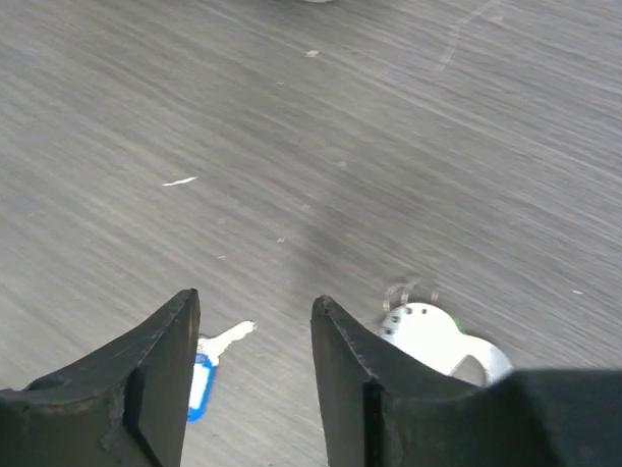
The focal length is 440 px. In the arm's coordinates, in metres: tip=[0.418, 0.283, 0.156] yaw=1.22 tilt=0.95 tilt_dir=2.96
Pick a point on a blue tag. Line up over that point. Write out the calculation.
Blue tag: pixel (206, 384)
Where the gripper would land: (305, 291)
Offset right in the picture ≈ -0.069 m
Offset up in the picture ≈ -0.064 m
Picture right, in the arm's axes = (cos(yaw), sin(yaw)) = (cos(1.22), sin(1.22)) = (0.344, 0.939)
Picture up, in the arm's axes = (-sin(yaw), cos(yaw)) = (-0.939, 0.344)
Move = offset right × picture right + offset up × picture up = -0.069 × (0.344, 0.939) + (-0.064) × (-0.939, 0.344) = (0.036, -0.087) m
New position = tip + move = (0.418, 0.283) + (0.036, -0.087) = (0.454, 0.196) m
Length of the move = √(0.036² + (-0.087)²) = 0.094 m
Lined up before the move (within 0.02 m)? 0.094 ≥ 0.02, so no
